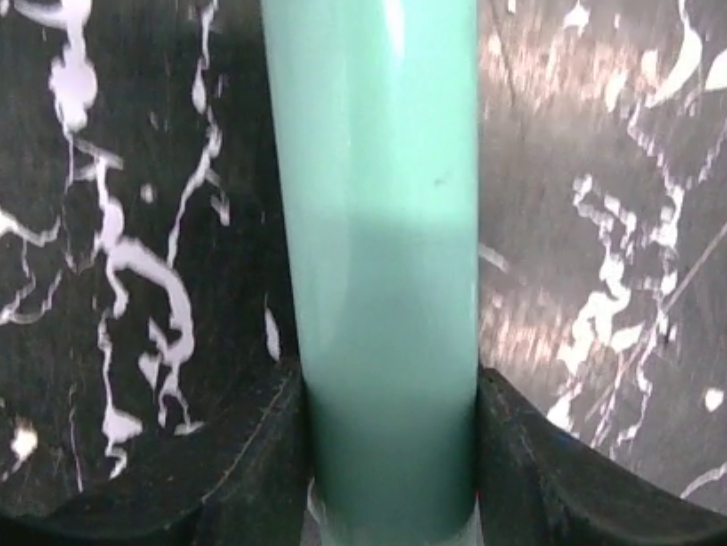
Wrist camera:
what is distance of the point at (697, 372) to the camera
[cm] Return JSON. -> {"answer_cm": 15.5}
The point at (219, 98) is how far from the camera (cm)? Return JSON. -> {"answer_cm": 13.5}
How much distance lies between the point at (148, 64) and the point at (343, 475), point to point (cm)? Return JSON. -> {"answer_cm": 8.5}
How far into the scene is the point at (75, 507), counting from the camera (cm)? Return JSON. -> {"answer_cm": 7.4}
